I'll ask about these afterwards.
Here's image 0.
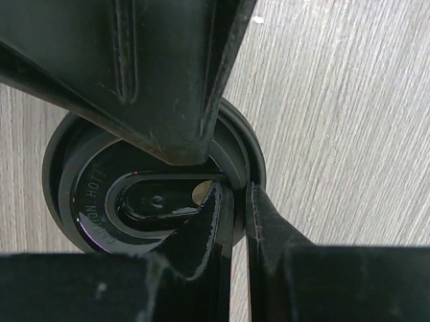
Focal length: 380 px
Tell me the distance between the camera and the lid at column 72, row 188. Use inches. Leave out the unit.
5.8
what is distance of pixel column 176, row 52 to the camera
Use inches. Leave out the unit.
3.5
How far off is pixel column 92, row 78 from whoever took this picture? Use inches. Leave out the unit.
3.6
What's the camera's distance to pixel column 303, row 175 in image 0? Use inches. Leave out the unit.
10.6
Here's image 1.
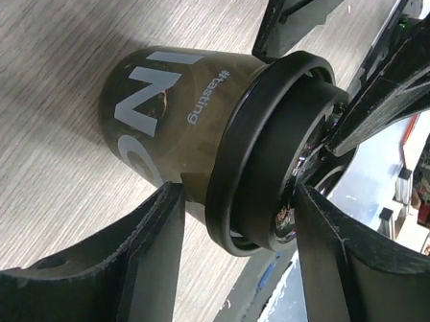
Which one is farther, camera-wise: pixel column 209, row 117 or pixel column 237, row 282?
pixel column 237, row 282
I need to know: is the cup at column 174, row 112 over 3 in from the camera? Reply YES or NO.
YES
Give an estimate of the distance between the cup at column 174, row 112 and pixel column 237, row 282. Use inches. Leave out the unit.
11.2
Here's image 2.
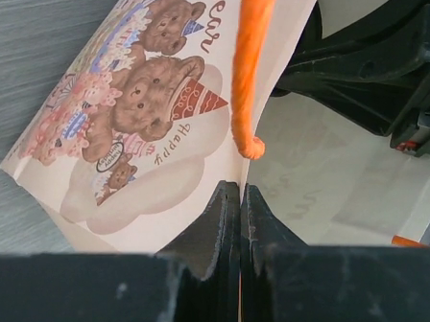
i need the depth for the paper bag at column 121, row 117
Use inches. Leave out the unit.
8.7
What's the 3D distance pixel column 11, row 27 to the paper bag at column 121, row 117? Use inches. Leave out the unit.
7.2
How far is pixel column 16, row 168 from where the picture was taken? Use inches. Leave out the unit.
11.6
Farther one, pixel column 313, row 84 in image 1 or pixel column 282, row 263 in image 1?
pixel column 282, row 263 in image 1
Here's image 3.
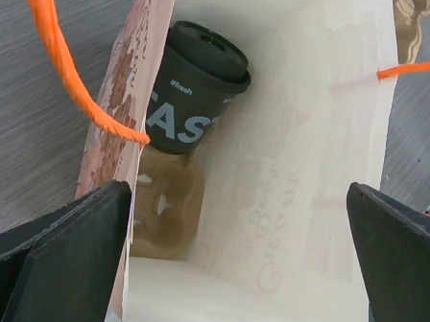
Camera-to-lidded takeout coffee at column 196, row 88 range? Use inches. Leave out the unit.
11.7
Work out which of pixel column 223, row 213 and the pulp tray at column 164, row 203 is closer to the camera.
pixel column 223, row 213
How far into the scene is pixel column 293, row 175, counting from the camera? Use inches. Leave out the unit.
10.1
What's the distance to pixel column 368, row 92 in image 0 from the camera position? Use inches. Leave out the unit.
9.5
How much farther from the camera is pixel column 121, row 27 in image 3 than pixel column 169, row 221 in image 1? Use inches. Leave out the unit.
11.5
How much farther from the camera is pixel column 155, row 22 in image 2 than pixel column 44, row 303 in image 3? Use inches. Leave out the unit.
5.6
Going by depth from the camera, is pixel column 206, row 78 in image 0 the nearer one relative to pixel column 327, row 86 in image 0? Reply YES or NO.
YES
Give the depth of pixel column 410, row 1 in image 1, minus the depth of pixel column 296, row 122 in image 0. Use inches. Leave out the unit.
9.3
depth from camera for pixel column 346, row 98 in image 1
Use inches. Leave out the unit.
5.6
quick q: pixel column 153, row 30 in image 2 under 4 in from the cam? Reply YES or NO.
NO
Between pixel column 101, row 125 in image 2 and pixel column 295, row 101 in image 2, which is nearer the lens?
pixel column 101, row 125 in image 2
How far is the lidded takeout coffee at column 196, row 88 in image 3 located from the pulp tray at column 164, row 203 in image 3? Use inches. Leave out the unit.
5.9
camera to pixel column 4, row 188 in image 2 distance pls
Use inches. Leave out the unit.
12.9
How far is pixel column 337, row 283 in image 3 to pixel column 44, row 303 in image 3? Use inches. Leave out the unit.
6.1
